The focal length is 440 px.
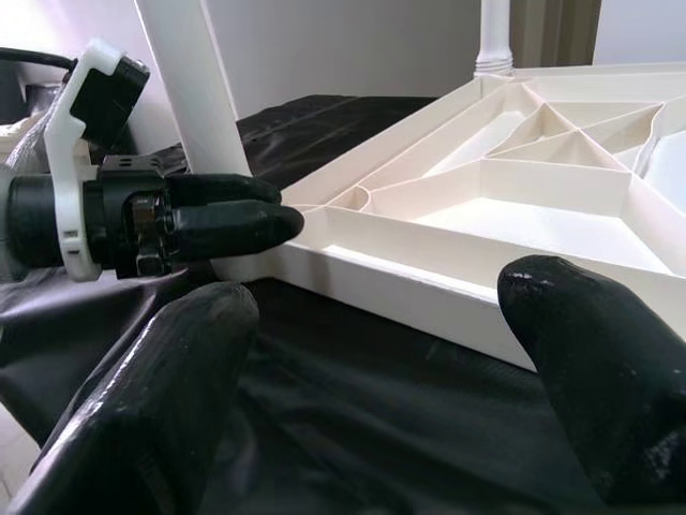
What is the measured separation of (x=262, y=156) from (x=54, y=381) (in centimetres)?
38.6

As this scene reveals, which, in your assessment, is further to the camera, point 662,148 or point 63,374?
point 662,148

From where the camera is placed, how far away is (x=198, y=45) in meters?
0.261

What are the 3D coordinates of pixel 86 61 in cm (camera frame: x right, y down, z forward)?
(-10.7, -8.0, 18.1)

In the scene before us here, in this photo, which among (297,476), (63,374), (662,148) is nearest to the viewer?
(297,476)

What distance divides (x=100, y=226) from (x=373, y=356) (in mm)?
145

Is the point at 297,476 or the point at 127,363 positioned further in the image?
the point at 297,476

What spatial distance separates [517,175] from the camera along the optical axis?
297 millimetres

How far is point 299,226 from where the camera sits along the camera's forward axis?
9.17 inches

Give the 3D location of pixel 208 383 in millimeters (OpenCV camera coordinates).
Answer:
(-23, 22, 74)

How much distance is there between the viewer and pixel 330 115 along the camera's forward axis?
0.714 metres

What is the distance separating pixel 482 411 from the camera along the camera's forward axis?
179mm

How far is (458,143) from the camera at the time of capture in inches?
16.83

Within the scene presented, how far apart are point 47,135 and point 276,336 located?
14.2 centimetres

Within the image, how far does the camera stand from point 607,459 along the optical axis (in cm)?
6.7

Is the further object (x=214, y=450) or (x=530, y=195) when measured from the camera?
(x=530, y=195)

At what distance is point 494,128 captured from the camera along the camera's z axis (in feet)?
1.563

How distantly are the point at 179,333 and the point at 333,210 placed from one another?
197 mm

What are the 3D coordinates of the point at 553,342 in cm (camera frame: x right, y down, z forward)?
(3.9, 1.7, 8.0)

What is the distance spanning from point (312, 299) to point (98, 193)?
12.5 cm

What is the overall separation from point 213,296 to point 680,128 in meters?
0.439

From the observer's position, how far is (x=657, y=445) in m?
0.058

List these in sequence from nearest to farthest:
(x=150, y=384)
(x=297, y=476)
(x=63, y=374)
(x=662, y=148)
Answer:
(x=150, y=384) → (x=297, y=476) → (x=63, y=374) → (x=662, y=148)
